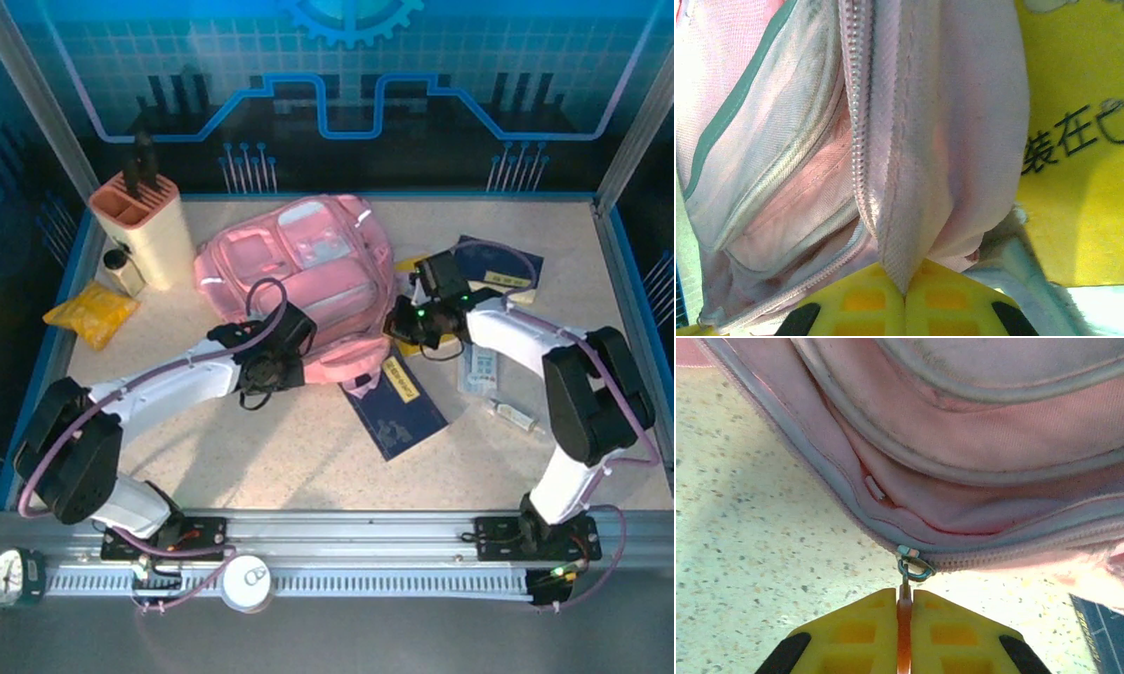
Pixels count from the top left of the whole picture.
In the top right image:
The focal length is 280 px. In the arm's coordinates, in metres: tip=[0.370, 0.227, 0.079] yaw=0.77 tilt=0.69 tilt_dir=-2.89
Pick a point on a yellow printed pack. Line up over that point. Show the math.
Yellow printed pack: pixel (1075, 140)
Going straight down, the gripper lands at: (933, 252)
Error right in the picture ≈ 0.043 m
Error up in the picture ≈ 0.043 m
Picture right, in the arm's axes = (cos(yaw), sin(yaw)) = (cos(0.77), sin(0.77)) = (0.718, 0.696)
Picture up, in the arm's axes = (-sin(yaw), cos(yaw)) = (-0.696, 0.718)
Move = error right * picture right + error up * picture up = 0.043 * (0.718, 0.696) + 0.043 * (-0.696, 0.718) = (0.001, 0.061) m
New position = tip + move = (0.370, 0.227) + (0.001, 0.061) = (0.371, 0.288) m
Distance to move = sqrt(0.001^2 + 0.061^2) = 0.061 m
Lined up before moving (within 0.02 m)? 0.061 >= 0.02, so no
